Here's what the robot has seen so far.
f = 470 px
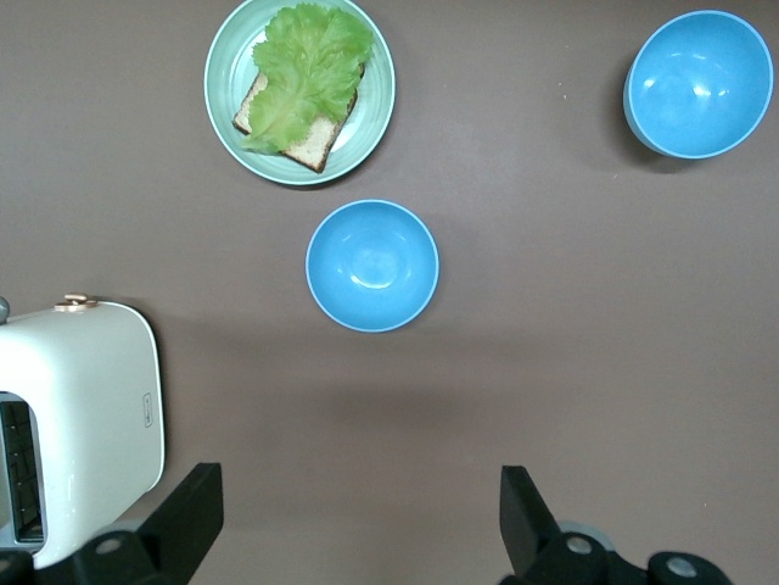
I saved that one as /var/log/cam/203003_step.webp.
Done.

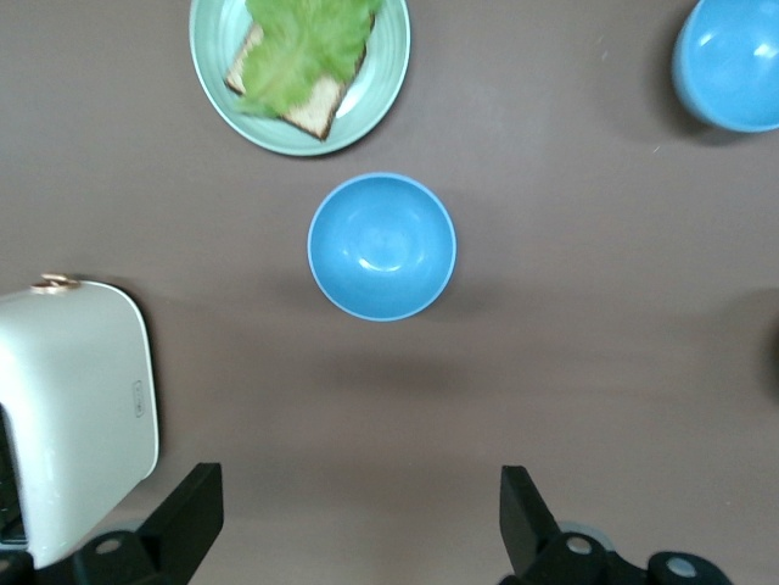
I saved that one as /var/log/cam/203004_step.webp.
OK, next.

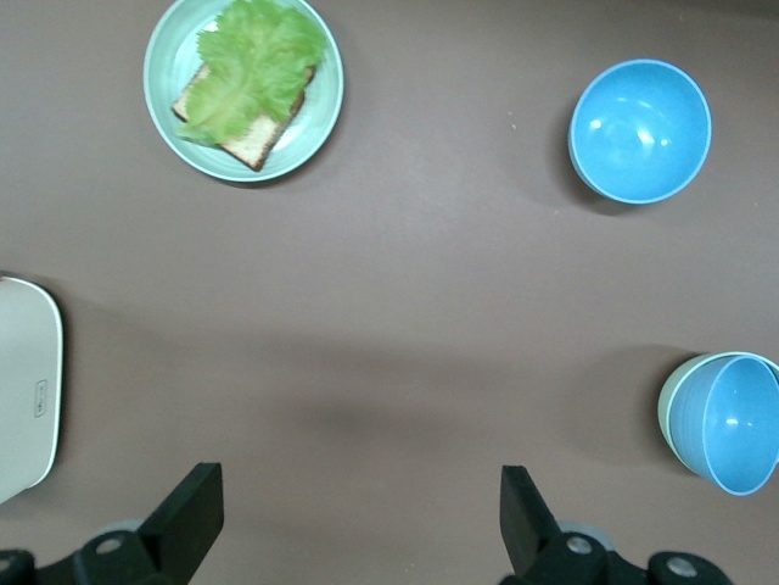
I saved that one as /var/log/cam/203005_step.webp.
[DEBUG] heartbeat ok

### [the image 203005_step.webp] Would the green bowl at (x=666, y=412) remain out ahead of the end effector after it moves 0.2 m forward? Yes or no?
yes

